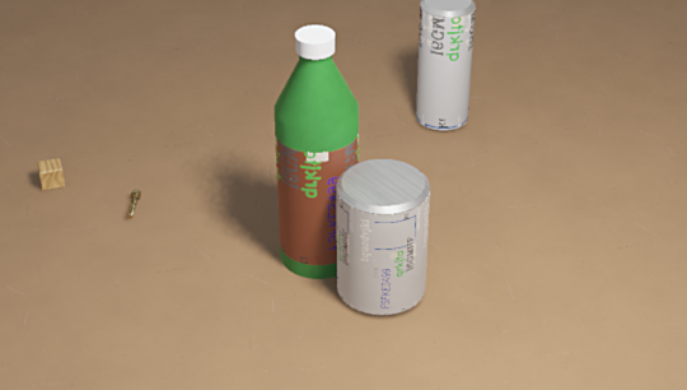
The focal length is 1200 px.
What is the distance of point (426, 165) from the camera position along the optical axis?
1160 mm

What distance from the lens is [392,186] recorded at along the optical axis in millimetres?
936

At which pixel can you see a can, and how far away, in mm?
(382, 236), 926 mm

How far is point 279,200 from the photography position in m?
1.00

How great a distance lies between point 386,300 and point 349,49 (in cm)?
46.4

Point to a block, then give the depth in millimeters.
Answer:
(51, 173), 1118 millimeters

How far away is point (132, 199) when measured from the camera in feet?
3.61

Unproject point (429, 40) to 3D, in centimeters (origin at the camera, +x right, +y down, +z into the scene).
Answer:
(8.3, -14.9, 115.3)

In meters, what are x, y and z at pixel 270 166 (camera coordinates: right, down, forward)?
(-0.071, -0.028, 1.159)

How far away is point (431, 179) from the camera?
1140 mm

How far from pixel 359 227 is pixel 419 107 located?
30.8cm

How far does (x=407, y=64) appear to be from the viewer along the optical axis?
4.344 feet

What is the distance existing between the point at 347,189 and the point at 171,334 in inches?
7.28

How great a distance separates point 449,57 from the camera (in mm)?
1156

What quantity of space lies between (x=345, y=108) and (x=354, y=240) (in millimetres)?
103

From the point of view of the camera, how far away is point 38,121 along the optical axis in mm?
1227

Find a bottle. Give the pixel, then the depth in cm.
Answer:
[313, 154], 94.5 cm
